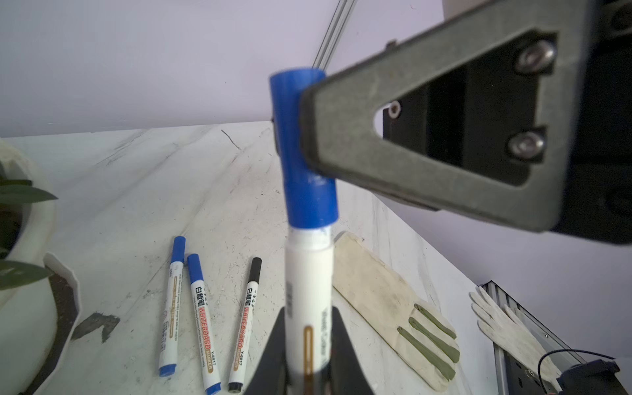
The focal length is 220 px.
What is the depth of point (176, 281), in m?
0.247
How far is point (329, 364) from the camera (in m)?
0.060
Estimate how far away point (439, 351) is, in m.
0.342
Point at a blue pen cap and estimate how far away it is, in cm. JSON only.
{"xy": [196, 276], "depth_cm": 26.0}
